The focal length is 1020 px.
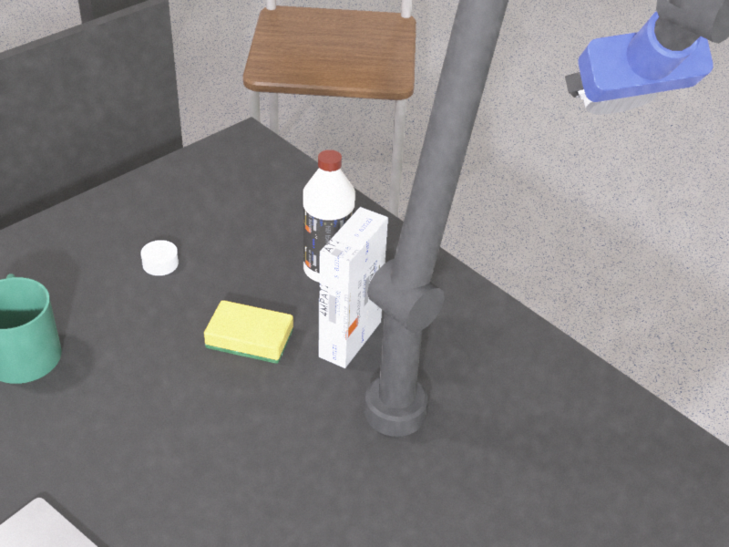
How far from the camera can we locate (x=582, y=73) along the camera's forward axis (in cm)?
111.0

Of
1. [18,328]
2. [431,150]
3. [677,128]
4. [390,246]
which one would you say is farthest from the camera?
[677,128]

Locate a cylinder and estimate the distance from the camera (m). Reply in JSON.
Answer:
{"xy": [159, 257], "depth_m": 1.384}

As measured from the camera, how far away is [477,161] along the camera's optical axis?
10.366 feet

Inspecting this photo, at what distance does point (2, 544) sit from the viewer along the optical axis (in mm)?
1059

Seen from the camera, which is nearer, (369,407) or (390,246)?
(369,407)

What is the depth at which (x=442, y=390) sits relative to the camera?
1.254 m

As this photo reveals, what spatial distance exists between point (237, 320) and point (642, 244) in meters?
1.866

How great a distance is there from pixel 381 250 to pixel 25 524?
50.4cm

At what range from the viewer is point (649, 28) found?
1.012 meters

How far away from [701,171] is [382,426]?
89.69 inches

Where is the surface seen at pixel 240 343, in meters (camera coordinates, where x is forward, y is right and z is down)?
(1.268, -0.154, 0.086)

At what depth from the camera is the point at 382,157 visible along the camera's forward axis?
315.9 cm

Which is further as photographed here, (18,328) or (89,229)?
(89,229)

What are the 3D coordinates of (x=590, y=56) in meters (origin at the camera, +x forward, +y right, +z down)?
(1.079, 0.238, -0.228)

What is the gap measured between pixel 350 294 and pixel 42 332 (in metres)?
0.367

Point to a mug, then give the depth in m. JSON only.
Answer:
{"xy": [30, 340], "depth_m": 1.202}

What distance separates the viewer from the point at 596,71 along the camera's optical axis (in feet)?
3.533

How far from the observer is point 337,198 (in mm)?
1303
